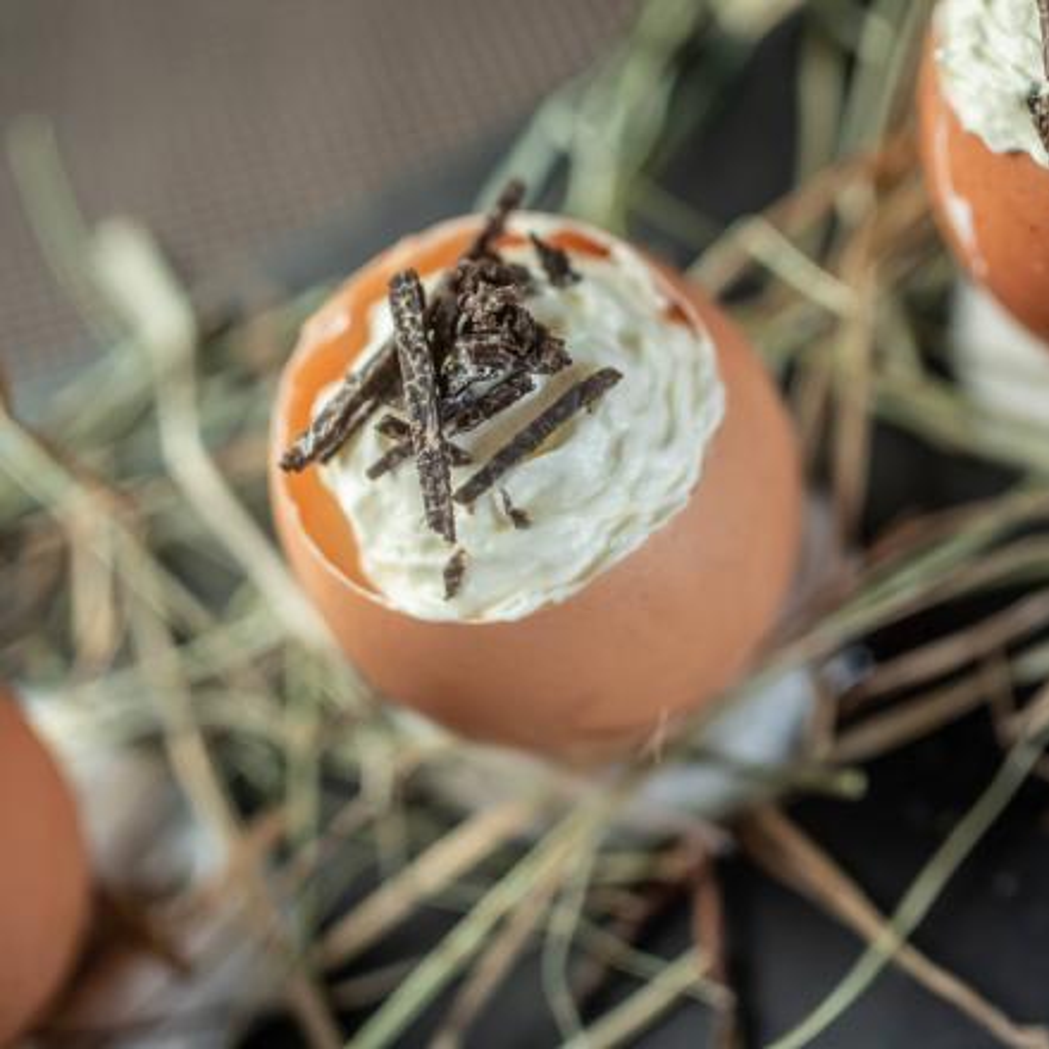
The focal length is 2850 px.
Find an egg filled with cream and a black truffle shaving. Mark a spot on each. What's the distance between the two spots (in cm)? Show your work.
Egg filled with cream: pixel (544, 489), depth ≈ 22.8 cm
Black truffle shaving: pixel (423, 401), depth ≈ 22.4 cm
Gap across the image ≈ 1.2 cm
Depth gap = 22.8 - 22.4 = 0.4 cm
Distance = sqrt(gap across the image^2 + depth gap^2) = sqrt(1.2^2 + 0.4^2) = 1.3 cm
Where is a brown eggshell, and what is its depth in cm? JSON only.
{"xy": [604, 623], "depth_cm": 23.5}
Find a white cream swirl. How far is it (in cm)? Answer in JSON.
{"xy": [575, 466], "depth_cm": 22.8}
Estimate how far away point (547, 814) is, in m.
0.276
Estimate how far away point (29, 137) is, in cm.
34.8
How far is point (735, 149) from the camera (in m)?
0.311
